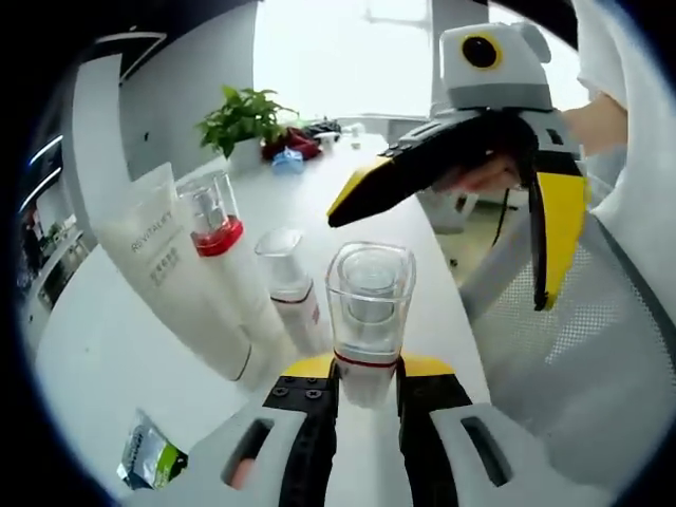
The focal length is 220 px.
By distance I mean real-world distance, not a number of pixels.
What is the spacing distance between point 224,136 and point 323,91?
4.991ft

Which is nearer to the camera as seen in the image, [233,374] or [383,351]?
[383,351]

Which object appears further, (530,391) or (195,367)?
(195,367)

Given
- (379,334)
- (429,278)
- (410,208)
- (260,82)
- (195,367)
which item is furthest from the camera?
(260,82)

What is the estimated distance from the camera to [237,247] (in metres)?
0.139

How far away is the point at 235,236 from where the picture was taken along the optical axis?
0.138 meters

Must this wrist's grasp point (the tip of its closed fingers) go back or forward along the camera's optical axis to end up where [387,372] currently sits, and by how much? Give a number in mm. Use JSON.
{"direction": "back", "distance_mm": 30}

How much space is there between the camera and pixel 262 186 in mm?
584

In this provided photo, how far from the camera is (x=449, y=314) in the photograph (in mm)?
234

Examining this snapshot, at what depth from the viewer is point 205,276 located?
0.117m

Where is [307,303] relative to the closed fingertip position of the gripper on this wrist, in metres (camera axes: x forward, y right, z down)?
(0.028, -0.034, -0.020)

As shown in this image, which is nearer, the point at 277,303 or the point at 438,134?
the point at 438,134

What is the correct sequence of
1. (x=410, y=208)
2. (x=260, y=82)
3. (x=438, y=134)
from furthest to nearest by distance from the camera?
(x=260, y=82) > (x=410, y=208) > (x=438, y=134)

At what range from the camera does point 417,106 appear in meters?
1.713

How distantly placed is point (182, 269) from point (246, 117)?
76.8 centimetres

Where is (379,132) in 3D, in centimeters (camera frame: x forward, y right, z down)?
(185.9, 18.7, -120.2)

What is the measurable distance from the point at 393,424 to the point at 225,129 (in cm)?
92.6

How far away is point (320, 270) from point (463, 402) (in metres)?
0.251

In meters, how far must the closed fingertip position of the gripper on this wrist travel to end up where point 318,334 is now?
0.067

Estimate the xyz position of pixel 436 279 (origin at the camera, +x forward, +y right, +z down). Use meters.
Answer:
(0.280, 0.101, 0.025)

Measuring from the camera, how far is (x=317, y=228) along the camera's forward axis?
0.381 meters

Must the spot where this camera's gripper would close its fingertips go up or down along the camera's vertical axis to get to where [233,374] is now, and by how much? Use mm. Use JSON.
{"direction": "down", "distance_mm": 39}

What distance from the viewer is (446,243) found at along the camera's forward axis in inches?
66.29

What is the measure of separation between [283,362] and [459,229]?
111.0 centimetres

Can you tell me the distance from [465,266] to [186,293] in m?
1.607

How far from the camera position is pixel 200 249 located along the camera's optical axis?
0.393ft

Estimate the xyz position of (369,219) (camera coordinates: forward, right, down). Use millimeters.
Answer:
(406, 17, -75)
